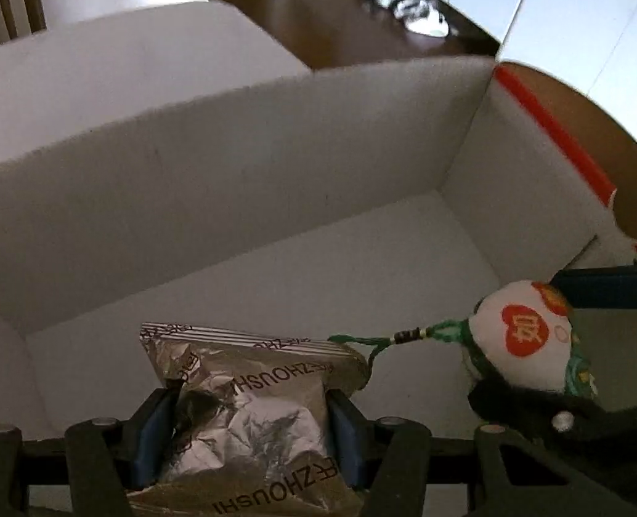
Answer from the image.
**I want to know how far the surface at 143,132 is from the camera. A rough figure will do.**
~146 mm.

**Tell me how far into the scene the surface at 525,12 sits, measured from the camera. A rough figure will do.**
~1497 mm.

**Which sits in front relative to the camera, the surface at 403,52 or the surface at 459,399?**
The surface at 459,399.

**What is the true 3D distance from the surface at 525,12 to the surface at 403,52? A rough figure will do.**
~575 mm.

**From the camera's point of view, how much farther is the surface at 158,79 than the surface at 129,292? A rough figure will do.**
~112 mm.

**Find the distance between the surface at 352,3 and the camera. A rough figure will do.**
~2031 mm.

**So how far is the surface at 129,292 from the surface at 143,132? A rough figure will do.**
~96 mm.

